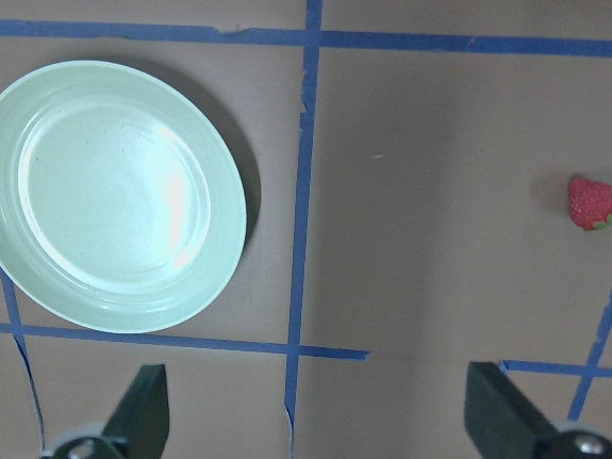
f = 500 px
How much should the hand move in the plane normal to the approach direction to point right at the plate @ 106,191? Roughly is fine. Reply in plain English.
Lining the jaws up with the plate @ 106,191 requires a translation of 14 centimetres left and 4 centimetres up.
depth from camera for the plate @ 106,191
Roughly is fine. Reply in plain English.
Seen from the camera, the plate @ 106,191 lies at a depth of 37 centimetres.
